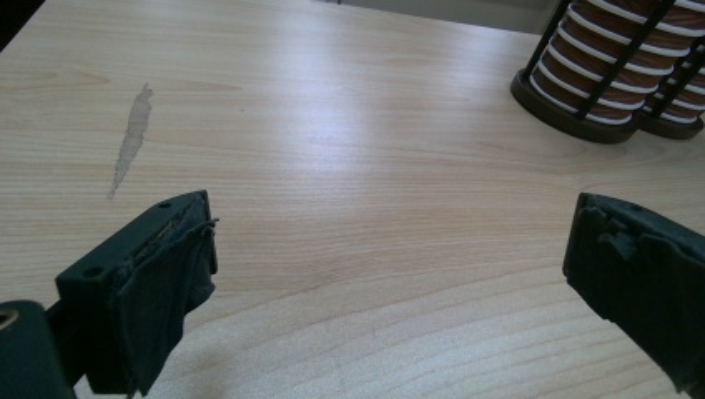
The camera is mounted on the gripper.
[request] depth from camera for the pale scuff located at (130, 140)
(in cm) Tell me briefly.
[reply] Close to 17.4 centimeters.
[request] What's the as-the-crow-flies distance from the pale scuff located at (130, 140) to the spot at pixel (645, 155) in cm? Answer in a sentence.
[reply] I'd say 36.2 centimeters.
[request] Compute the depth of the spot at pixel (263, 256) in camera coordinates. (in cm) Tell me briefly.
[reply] Depth: 14.3 centimeters.
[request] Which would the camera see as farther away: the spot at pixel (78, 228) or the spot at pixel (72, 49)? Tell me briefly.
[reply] The spot at pixel (72, 49), by depth.
